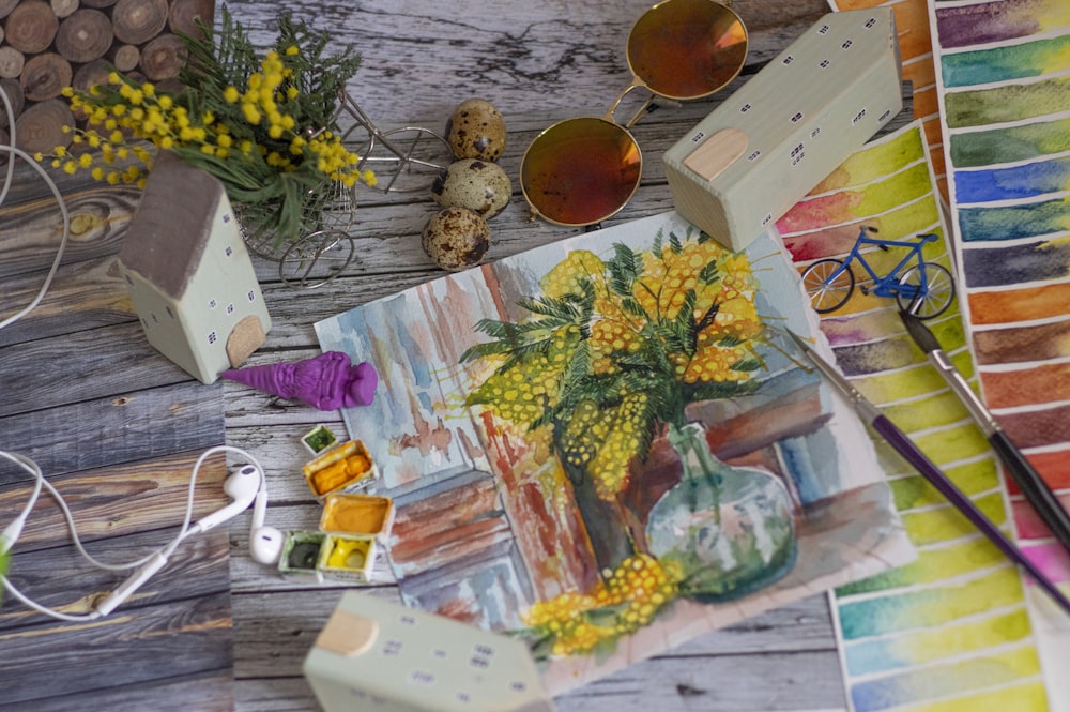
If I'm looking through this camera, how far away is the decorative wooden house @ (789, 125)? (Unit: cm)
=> 64cm.
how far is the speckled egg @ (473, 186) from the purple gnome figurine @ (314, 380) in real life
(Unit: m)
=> 0.11m.
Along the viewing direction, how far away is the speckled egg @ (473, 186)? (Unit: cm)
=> 67cm.
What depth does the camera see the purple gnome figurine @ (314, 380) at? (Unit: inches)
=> 25in.
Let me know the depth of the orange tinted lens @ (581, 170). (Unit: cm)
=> 68cm.
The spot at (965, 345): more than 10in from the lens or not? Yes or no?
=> Yes.
